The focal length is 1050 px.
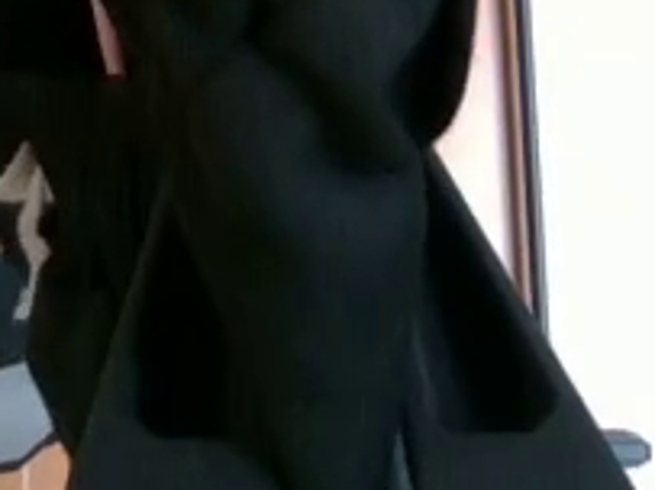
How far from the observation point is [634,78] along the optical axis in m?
1.26

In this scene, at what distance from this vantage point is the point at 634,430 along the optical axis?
1.24 meters

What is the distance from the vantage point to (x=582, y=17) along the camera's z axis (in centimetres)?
125.6

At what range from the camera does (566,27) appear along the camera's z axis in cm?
125.5

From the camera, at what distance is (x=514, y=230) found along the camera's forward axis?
4.104 ft

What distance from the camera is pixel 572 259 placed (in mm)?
1240
